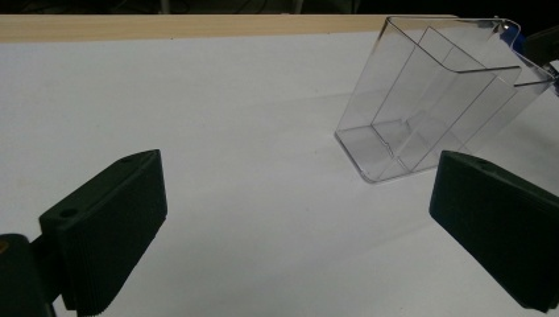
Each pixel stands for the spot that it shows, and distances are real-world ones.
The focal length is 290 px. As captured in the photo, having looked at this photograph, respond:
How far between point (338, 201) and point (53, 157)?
195mm

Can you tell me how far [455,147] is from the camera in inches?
8.82

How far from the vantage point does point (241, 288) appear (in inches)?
6.19

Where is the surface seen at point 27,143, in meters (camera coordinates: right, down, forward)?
(-0.169, -0.010, 0.190)

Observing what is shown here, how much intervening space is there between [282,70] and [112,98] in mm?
161

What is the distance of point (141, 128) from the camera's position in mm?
216

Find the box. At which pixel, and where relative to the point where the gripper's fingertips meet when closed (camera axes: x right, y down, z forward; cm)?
(427, 99), offset (7.6, -4.1, 5.0)

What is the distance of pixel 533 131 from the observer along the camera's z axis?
1.036 feet

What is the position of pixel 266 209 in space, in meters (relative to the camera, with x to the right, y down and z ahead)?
(-0.009, 0.034, 0.192)

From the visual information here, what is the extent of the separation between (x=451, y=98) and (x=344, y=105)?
0.125 metres

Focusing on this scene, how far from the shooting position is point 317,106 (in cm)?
27.3

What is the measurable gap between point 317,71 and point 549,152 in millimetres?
255

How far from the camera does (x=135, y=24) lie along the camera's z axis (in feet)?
1.121

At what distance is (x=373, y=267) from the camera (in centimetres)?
18.0

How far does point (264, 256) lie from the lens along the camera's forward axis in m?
0.171

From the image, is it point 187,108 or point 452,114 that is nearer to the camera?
point 452,114

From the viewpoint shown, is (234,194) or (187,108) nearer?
(234,194)

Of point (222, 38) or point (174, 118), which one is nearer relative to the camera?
point (174, 118)
